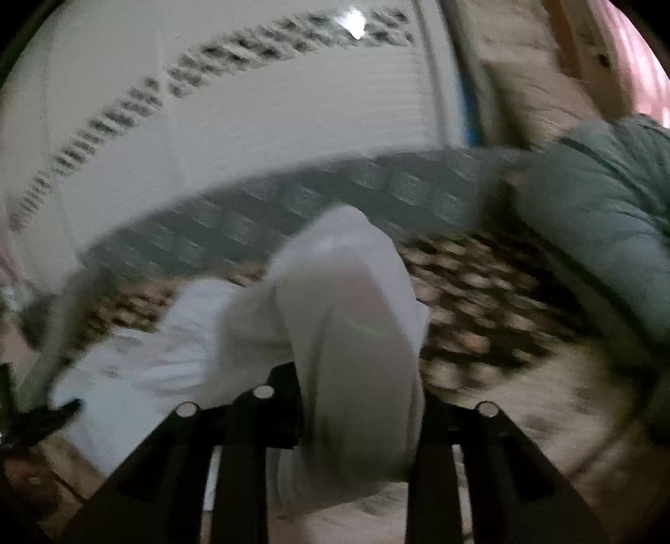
Distance to the spot at pixel (130, 273) exceeds distance to the spot at pixel (411, 66) by how much? [m] Digits only. 0.126
At what distance from the camera does the spot at pixel (124, 205) appear? [m] Digits only. 0.608
Ranking the spot at pixel (198, 223) and the spot at pixel (350, 437) by distance from the camera, which comes out farther? spot at pixel (198, 223)
what is distance of the spot at pixel (440, 219) to the camera
[m] Digits only. 0.588
